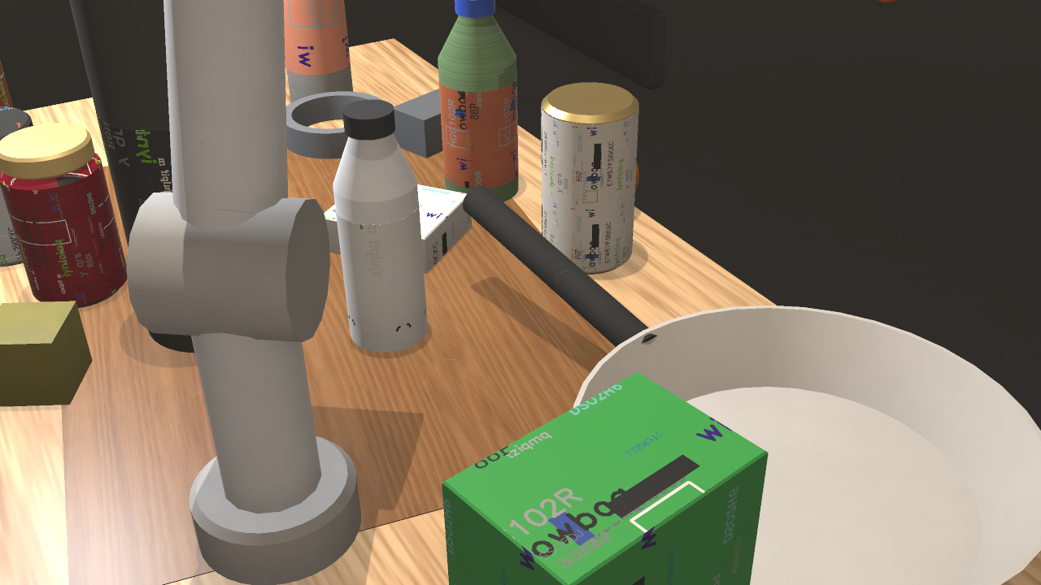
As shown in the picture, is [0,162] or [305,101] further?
[305,101]

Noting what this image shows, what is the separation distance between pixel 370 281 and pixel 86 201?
203 millimetres

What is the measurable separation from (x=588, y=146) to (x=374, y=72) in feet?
1.524

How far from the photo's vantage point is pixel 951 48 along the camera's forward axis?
320.3 cm

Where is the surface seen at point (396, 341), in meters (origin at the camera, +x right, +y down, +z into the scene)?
(-0.079, 0.031, 0.698)

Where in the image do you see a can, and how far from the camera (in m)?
(590, 173), 0.731 m

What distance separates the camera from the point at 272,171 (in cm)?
45.9

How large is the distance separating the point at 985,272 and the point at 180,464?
6.199 feet

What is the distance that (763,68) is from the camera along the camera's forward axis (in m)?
3.086

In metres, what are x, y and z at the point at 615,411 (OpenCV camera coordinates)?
(0.034, 0.042, 0.388)

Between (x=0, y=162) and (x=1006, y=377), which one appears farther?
(x=1006, y=377)

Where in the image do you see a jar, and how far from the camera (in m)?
[62,214], 0.707 m

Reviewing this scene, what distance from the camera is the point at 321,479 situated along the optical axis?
54.8 cm

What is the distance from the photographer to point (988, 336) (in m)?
1.956

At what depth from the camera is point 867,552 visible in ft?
1.781

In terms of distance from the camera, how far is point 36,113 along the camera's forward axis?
104.4 cm

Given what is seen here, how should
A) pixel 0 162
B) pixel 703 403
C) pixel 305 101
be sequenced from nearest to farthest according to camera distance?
pixel 703 403 → pixel 0 162 → pixel 305 101

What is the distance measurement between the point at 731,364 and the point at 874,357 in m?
0.083

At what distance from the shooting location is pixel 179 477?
0.603 metres
